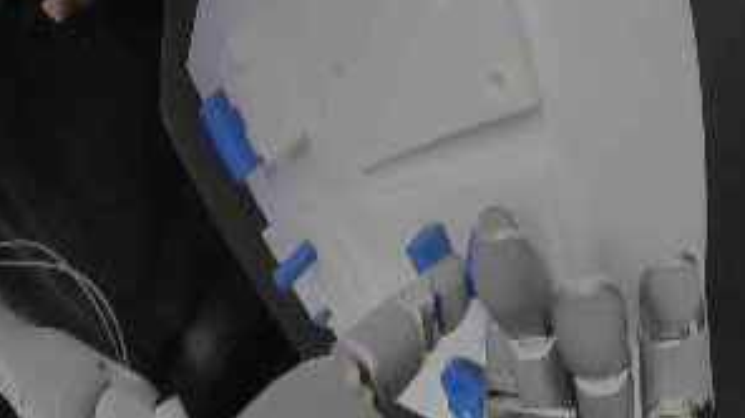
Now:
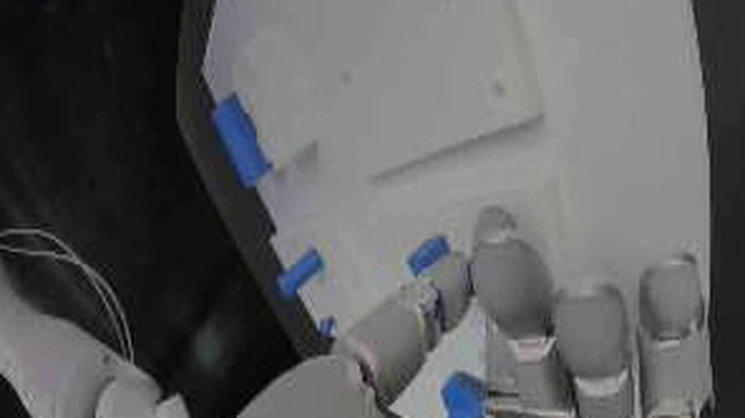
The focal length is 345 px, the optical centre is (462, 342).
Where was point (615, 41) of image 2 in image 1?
[613, 31]
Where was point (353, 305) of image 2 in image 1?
[350, 299]
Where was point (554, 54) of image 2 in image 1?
[552, 43]
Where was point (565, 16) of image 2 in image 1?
[562, 5]
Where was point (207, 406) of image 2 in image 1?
[204, 404]
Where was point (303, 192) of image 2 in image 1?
[295, 185]
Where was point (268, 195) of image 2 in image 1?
[258, 189]
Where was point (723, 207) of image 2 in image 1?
[720, 193]
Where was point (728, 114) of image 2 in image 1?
[725, 102]
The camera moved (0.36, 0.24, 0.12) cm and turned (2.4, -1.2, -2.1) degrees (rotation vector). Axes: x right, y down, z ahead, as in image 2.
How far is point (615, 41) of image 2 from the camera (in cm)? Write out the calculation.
In image 1: (613, 31)
Lens distortion: too large to triangulate
Depth by eye: about 7.7 cm
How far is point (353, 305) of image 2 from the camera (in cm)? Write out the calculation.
In image 1: (350, 299)
Lens distortion: too large to triangulate
Depth by eye: about 27.8 cm
